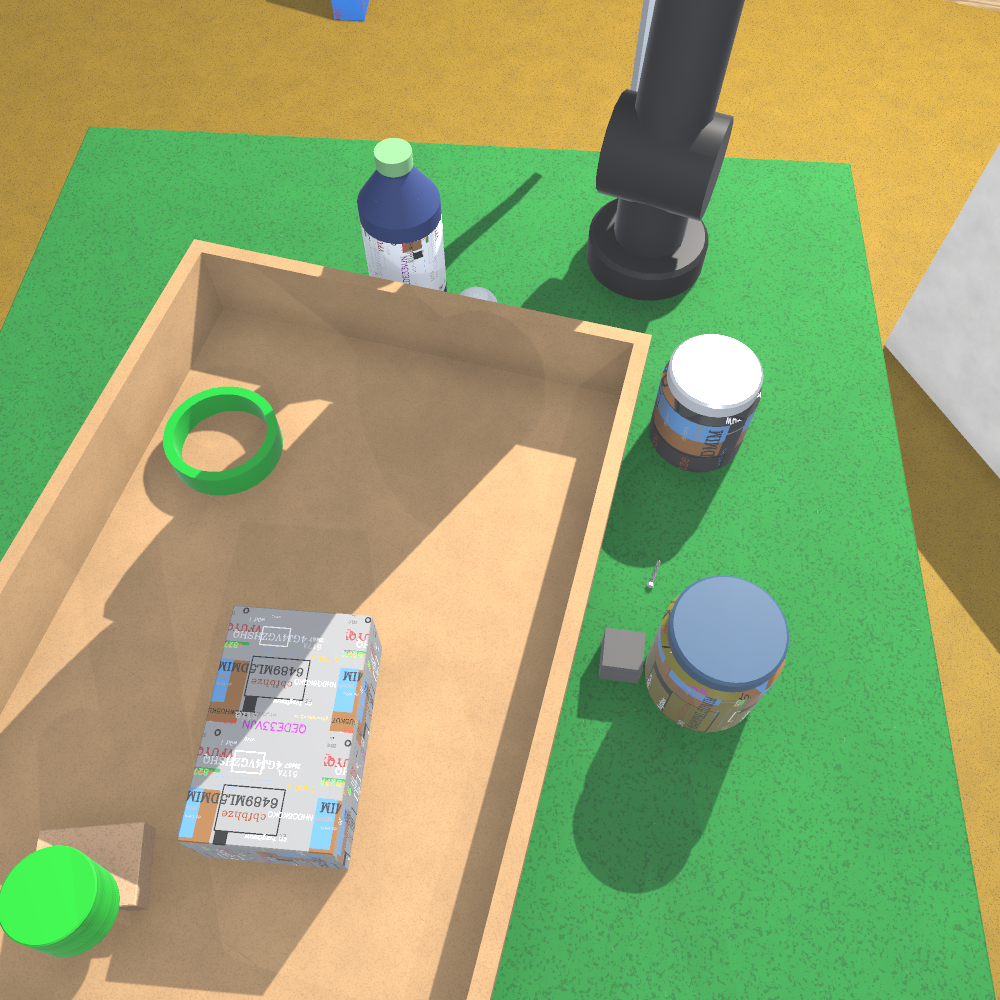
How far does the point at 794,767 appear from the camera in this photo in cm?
64.1

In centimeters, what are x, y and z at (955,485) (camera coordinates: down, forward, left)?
(-2.8, 176.2, -87.8)

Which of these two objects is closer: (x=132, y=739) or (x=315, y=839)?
(x=315, y=839)

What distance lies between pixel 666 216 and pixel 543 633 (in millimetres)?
377

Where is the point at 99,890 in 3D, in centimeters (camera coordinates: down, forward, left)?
(22.9, 53.5, 23.4)

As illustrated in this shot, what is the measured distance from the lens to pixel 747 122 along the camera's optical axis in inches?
89.67

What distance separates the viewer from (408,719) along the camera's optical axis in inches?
25.76

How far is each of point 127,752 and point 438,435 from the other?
340 mm

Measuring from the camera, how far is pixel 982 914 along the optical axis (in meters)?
1.39

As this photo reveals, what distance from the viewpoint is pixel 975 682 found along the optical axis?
1568 millimetres

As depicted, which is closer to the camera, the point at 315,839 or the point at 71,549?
the point at 315,839

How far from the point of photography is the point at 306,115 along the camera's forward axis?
90.05 inches

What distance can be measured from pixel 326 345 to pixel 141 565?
9.89 inches

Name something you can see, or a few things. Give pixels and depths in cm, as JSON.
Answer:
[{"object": "block", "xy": [622, 655], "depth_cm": 65.1}, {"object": "cylinder", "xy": [58, 902], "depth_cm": 52.4}]

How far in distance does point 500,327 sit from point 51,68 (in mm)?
2221

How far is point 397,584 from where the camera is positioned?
0.71 metres

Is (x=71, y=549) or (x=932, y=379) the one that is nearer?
(x=71, y=549)

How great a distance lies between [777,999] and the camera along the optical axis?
571 mm
